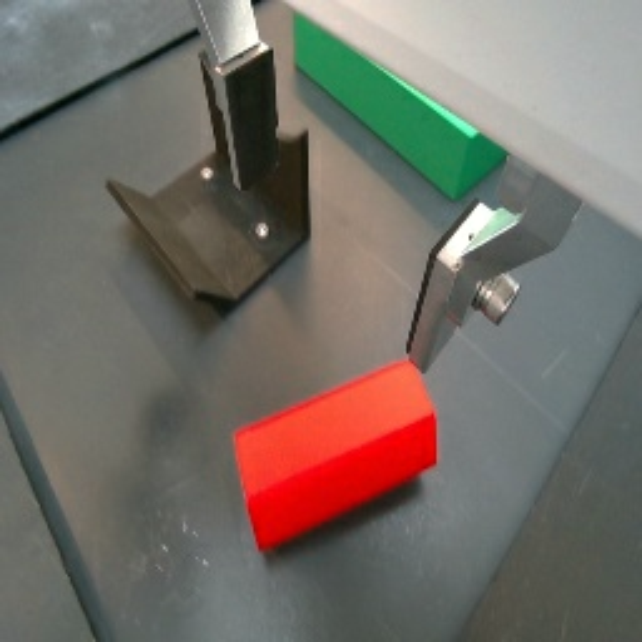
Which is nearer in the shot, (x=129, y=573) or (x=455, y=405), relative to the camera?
(x=129, y=573)

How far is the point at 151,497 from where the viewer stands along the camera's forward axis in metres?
0.228

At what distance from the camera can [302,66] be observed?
1.411 ft

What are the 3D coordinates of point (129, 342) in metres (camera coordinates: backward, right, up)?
(-0.277, -0.131, -0.011)

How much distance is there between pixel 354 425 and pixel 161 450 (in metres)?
0.124

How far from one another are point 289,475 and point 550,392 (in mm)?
180

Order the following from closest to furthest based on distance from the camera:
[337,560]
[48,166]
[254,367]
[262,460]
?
[262,460] < [337,560] < [254,367] < [48,166]

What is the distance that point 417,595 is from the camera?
202 mm

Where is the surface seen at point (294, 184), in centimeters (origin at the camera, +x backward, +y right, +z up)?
(-28.9, -1.4, 7.6)

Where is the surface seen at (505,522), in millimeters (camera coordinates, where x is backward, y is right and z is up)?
(-218, 108, -85)

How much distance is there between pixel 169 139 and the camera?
0.383 m

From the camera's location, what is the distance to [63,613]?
190 millimetres

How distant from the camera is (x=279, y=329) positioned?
0.280m

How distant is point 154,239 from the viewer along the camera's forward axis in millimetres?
269

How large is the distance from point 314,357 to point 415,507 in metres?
0.096

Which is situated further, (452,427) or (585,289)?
(585,289)

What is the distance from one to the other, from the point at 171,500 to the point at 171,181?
21.1cm

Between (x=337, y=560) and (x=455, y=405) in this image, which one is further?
(x=455, y=405)

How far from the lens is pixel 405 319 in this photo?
281mm

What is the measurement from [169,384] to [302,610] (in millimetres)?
135

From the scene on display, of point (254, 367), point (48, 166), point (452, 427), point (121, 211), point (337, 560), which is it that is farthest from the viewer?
point (48, 166)

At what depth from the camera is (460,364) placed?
26.4cm

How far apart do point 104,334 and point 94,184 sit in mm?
135
